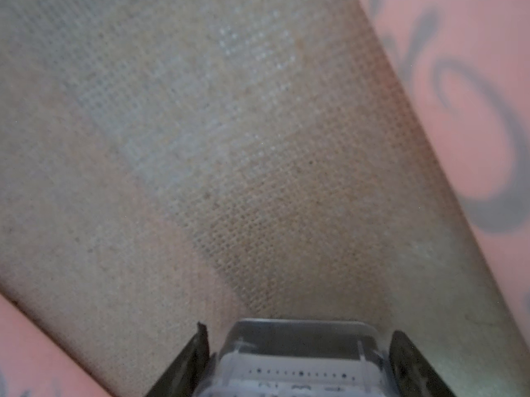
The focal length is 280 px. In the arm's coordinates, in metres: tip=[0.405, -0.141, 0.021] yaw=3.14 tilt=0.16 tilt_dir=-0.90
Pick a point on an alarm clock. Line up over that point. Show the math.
Alarm clock: pixel (298, 385)
Going straight down, the gripper lands at: (302, 349)
Offset right in the image ≈ 0.001 m
Offset up in the image ≈ 0.013 m (as if seen from straight overhead; perspective puts the point's pixel below the landing spot)
Image right, in the arm's axes = (cos(yaw), sin(yaw)) = (cos(3.14), sin(3.14)) = (-1.000, 0.002)
Image up, in the arm's axes = (-sin(yaw), cos(yaw)) = (-0.002, -1.000)
Move = offset right × image right + offset up × image up = 0.001 × (-1.000, 0.002) + 0.013 × (-0.002, -1.000) = (-0.001, -0.013) m
Goal = tip + move = (0.405, -0.141) + (-0.001, -0.013) = (0.404, -0.154) m
Distance to move = √((-0.001)² + (-0.013)²) = 0.013 m
Lined up before moving (within 0.02 m)? 0.013 < 0.02, so yes
